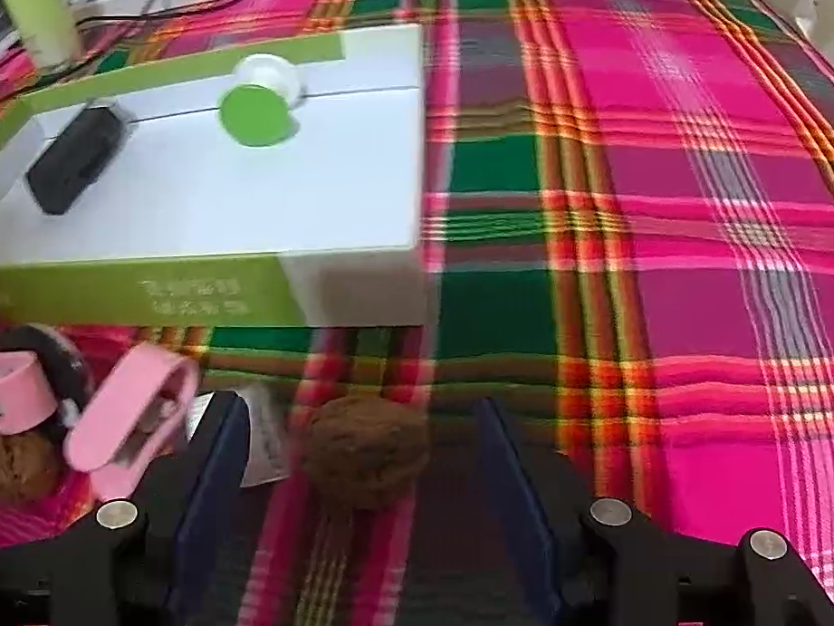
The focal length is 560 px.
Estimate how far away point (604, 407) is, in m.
0.14
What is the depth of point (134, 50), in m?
0.38
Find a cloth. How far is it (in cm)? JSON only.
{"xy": [685, 256], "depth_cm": 17.1}
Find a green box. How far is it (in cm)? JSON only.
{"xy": [197, 227], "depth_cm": 22.3}
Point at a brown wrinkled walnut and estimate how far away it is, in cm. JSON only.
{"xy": [363, 448], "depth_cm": 12.6}
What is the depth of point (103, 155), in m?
0.26
